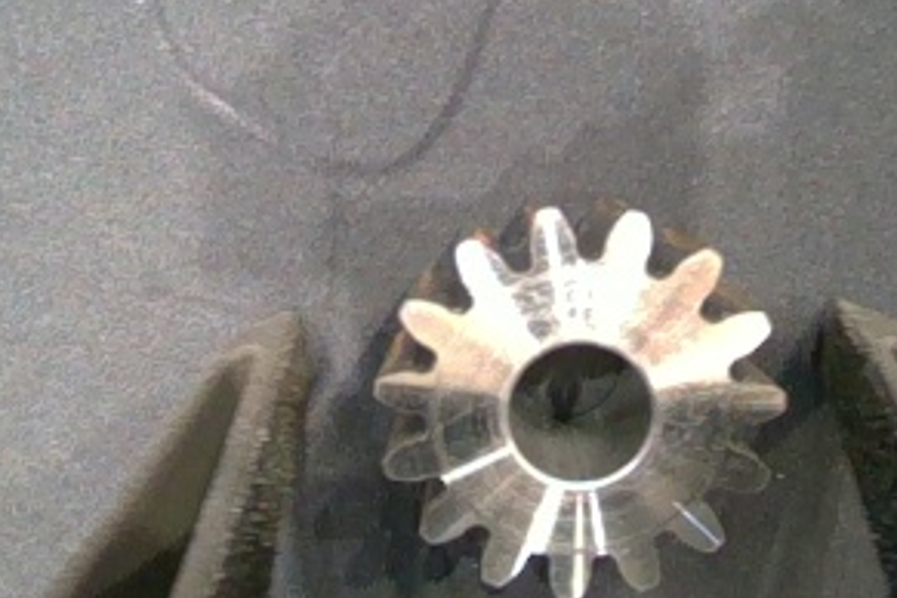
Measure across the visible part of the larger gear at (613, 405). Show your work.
True span ≈ 3.9 cm
Opposite edges: (389, 405), (784, 405)
Span in the image = 784 − 389 = 395 px
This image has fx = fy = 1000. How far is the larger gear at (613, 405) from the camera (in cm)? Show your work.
Distance = focal length × true span ÷ span in the image = 1000 × 3.9 ÷ 395 = 9.9 cm
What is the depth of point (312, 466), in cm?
13.0
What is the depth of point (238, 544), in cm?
8.8
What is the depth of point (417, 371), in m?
0.102
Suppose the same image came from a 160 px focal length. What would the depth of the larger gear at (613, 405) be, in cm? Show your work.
Distance = focal length × true span ÷ span in the image = 160 × 3.9 ÷ 395 = 1.6 cm
